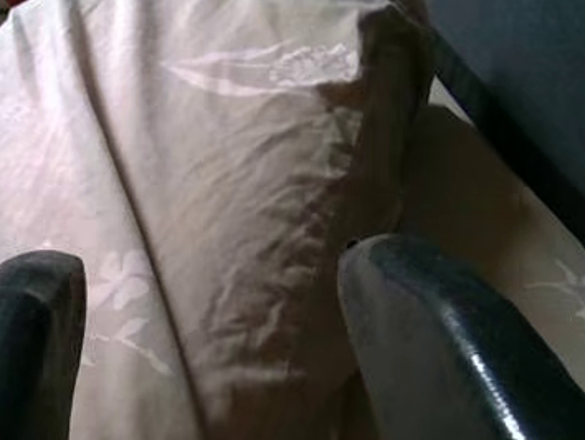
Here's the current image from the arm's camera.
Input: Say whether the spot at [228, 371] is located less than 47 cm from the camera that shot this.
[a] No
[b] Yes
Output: [b]
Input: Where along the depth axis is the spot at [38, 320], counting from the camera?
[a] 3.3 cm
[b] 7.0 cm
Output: [b]
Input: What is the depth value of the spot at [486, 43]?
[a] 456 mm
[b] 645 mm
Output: [b]
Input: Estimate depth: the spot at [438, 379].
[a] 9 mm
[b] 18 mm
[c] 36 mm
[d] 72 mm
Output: [d]
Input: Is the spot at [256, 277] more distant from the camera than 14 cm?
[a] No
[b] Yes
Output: [b]
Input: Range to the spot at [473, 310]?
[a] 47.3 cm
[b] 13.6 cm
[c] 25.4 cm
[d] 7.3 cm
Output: [d]
